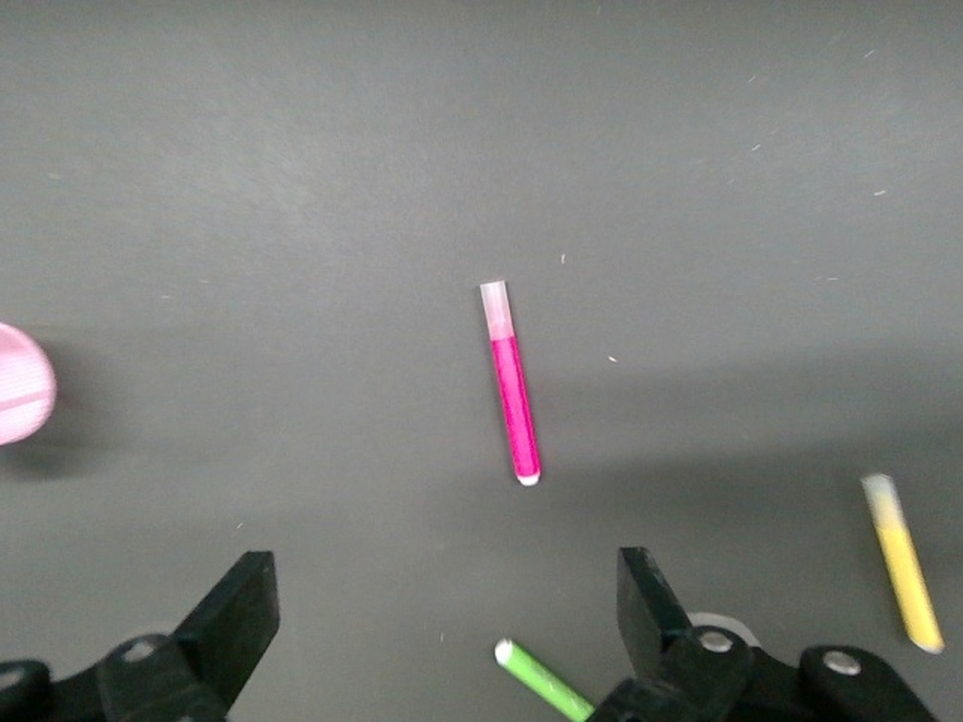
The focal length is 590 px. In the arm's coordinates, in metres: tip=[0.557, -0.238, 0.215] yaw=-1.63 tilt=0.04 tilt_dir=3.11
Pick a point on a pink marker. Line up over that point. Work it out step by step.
Pink marker: at (509, 372)
Going straight down, the gripper lands at: (470, 418)
Error right in the picture ~ 0.025 m
Error up in the picture ~ 0.032 m
Picture right, in the arm's axes = (cos(yaw), sin(yaw)) = (cos(-1.63), sin(-1.63)) = (-0.059, -0.998)
Picture up, in the arm's axes = (-sin(yaw), cos(yaw)) = (0.998, -0.059)
Move = error right * picture right + error up * picture up = 0.025 * (-0.059, -0.998) + 0.032 * (0.998, -0.059) = (0.030, -0.027) m
Target = tip + move = (0.557, -0.238) + (0.030, -0.027) = (0.587, -0.265) m
Length of the move = sqrt(0.030**2 + (-0.027)**2) = 0.040 m
Lined up before moving (within 0.02 m)? 0.040 >= 0.02, so no
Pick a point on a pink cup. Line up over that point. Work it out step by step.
Pink cup: at (27, 384)
Going straight down, the gripper lands at: (470, 418)
Error right in the picture ~ -0.274 m
Error up in the picture ~ 0.033 m
Picture right, in the arm's axes = (cos(yaw), sin(yaw)) = (cos(-1.63), sin(-1.63)) = (-0.059, -0.998)
Picture up, in the arm's axes = (-sin(yaw), cos(yaw)) = (0.998, -0.059)
Move = error right * picture right + error up * picture up = -0.274 * (-0.059, -0.998) + 0.033 * (0.998, -0.059) = (0.049, 0.272) m
Target = tip + move = (0.557, -0.238) + (0.049, 0.272) = (0.606, 0.034) m
Length of the move = sqrt(0.049**2 + 0.272**2) = 0.276 m
Lined up before moving (within 0.02 m)? 0.276 >= 0.02, so no
